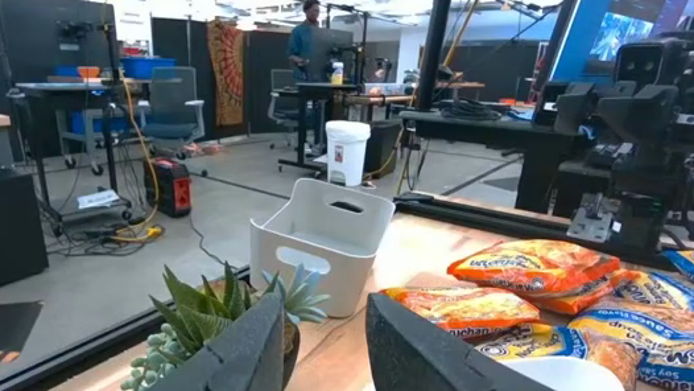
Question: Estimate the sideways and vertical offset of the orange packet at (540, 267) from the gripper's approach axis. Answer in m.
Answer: Right by 0.255 m; down by 0.128 m

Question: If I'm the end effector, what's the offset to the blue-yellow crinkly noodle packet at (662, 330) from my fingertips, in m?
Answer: Right by 0.338 m; down by 0.161 m; forward by 0.244 m

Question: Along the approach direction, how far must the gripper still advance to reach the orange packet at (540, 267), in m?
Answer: 0.315 m

